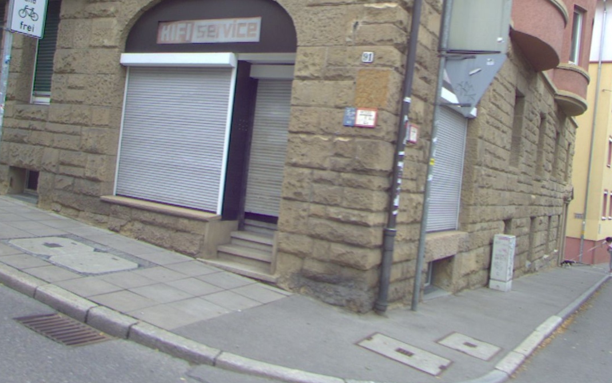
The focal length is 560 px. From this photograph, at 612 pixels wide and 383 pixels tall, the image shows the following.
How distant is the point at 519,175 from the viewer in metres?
13.8

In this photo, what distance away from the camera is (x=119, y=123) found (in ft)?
27.5

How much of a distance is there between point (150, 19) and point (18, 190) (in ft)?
12.9

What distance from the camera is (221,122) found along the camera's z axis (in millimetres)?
7588

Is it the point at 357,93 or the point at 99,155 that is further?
the point at 99,155

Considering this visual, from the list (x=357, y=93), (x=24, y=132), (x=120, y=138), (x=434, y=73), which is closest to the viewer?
(x=357, y=93)

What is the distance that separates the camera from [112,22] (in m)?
8.37

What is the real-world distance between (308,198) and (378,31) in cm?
201

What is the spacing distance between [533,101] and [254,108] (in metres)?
9.34

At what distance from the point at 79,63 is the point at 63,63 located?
1.16 feet

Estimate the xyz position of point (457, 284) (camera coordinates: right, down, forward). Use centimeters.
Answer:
(253, 149, 959)

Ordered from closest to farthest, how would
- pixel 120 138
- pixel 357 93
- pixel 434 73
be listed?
pixel 357 93
pixel 434 73
pixel 120 138

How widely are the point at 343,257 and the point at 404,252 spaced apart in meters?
1.01

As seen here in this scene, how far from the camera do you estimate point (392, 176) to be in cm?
641

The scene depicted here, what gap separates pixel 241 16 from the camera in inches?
289

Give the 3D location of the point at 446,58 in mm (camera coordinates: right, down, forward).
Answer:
(1779, -1610, 7082)

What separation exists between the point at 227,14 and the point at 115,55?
199 centimetres

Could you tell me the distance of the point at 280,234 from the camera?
23.9 feet

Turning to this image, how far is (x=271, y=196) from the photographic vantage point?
7779 millimetres

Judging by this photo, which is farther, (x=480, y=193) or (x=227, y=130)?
(x=480, y=193)

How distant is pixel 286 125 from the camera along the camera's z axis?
7.66m

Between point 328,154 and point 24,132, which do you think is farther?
point 24,132

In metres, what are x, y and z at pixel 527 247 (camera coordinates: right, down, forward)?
(5.97, 1.42, 15.51)
